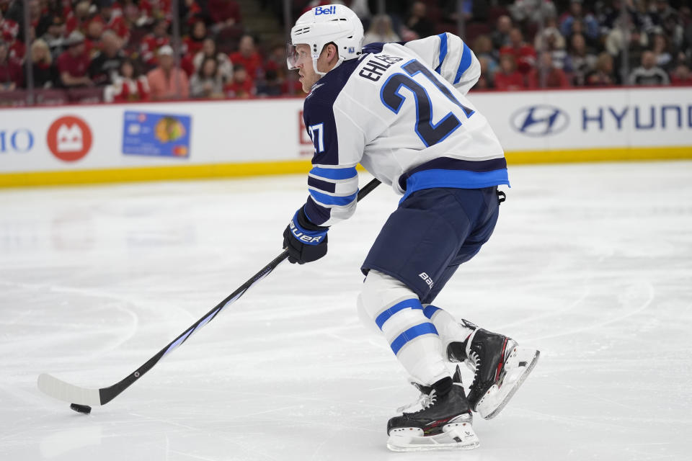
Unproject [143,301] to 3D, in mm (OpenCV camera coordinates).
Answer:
(-819, 287, 7625)

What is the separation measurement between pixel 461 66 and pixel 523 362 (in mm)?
919

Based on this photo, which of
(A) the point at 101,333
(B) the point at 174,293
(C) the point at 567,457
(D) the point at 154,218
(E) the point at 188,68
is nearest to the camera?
(C) the point at 567,457

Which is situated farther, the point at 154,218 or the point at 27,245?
the point at 154,218

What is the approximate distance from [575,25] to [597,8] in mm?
408

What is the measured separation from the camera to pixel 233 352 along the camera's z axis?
6031 mm

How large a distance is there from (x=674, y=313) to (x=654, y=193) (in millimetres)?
7021

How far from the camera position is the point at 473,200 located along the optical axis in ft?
14.3

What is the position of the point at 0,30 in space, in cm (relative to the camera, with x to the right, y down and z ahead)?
(-317, -183, 1725)

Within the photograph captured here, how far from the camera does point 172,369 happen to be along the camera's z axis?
226 inches

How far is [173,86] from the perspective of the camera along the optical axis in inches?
715

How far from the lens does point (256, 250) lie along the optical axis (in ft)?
32.3

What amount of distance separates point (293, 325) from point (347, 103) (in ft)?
8.34

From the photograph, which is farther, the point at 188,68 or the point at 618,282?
the point at 188,68

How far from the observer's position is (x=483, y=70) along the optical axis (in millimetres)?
19062

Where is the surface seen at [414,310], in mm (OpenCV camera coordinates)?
(151, 177, 4180)

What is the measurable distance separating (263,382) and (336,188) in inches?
47.8

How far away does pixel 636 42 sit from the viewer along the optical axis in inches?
771

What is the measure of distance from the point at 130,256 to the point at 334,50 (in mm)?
5502

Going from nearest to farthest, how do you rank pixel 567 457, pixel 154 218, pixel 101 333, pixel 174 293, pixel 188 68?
pixel 567 457, pixel 101 333, pixel 174 293, pixel 154 218, pixel 188 68

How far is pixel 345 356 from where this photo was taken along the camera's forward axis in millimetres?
5812

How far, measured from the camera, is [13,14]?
1736 cm
